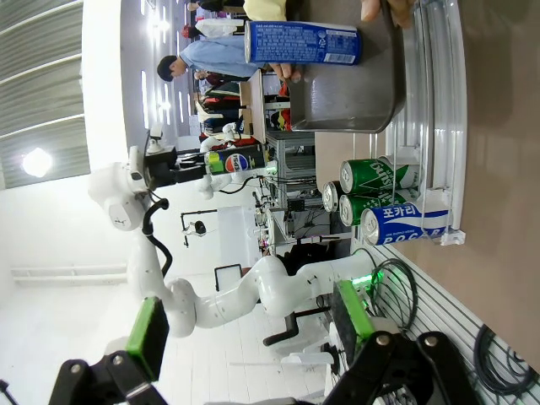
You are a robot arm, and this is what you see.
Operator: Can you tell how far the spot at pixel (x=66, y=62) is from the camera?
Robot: 3.12 m.
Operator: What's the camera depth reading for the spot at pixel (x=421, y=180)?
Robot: 0.47 m.
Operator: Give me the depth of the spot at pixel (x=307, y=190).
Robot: 3.14 m.
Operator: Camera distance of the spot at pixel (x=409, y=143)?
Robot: 0.49 m.
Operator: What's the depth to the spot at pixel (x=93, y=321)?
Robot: 3.33 m.
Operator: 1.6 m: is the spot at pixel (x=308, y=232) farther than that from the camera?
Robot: Yes.
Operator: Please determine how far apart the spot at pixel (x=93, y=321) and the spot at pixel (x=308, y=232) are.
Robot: 3.05 m.
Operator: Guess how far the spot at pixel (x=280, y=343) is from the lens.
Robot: 3.03 m.
